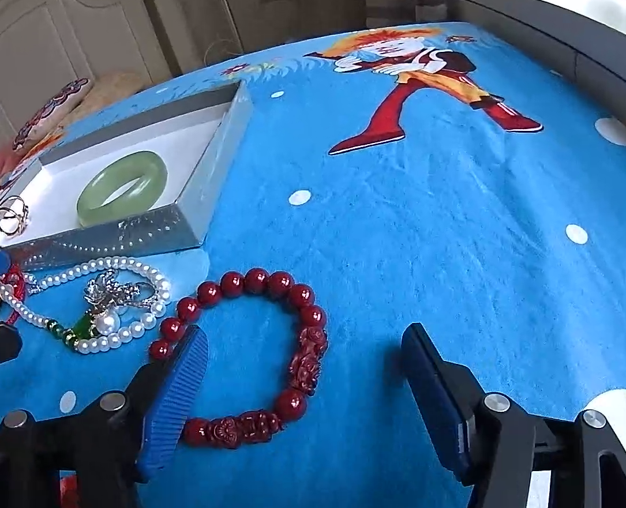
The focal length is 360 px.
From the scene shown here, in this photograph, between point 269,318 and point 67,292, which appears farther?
point 67,292

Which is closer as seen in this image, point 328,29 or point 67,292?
point 67,292

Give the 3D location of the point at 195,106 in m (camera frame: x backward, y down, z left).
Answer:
(-0.296, -0.136, 0.108)

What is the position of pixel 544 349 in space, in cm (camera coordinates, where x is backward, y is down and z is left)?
(-10.8, 3.6, -8.6)

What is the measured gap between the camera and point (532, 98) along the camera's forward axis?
224mm

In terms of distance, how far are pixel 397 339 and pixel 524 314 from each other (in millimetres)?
52

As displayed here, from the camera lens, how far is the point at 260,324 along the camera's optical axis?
14.8 centimetres

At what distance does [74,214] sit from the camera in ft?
0.853

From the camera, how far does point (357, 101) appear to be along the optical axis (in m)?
0.270

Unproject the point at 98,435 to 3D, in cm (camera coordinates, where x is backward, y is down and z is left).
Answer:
(-6.1, 4.1, 4.7)

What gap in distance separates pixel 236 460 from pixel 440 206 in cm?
14.5

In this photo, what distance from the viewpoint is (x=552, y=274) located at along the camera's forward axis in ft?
0.417

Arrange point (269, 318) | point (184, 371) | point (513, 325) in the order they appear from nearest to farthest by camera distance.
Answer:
point (184, 371)
point (513, 325)
point (269, 318)

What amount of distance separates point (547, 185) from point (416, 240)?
8.6cm

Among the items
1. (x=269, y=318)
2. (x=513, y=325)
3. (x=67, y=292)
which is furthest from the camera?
(x=67, y=292)

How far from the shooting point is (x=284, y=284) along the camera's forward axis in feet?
0.494

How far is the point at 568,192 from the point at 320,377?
6.22 inches

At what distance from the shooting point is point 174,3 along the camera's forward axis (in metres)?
0.895

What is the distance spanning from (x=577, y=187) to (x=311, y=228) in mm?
151

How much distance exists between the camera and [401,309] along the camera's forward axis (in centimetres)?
13.7

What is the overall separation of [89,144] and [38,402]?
29.3 centimetres

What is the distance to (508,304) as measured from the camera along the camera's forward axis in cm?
12.5

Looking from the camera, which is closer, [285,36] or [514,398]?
[514,398]
